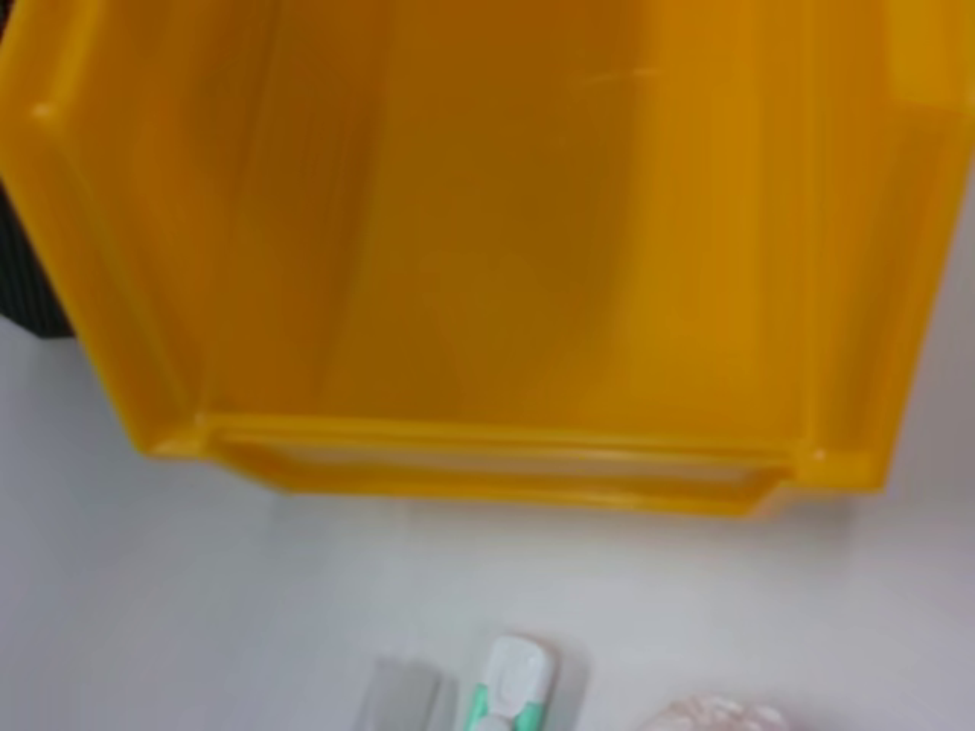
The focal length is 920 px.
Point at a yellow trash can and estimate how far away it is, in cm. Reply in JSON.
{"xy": [505, 227], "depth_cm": 25.0}
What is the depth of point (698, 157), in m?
0.248
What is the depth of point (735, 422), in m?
0.220
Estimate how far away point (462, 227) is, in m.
0.252
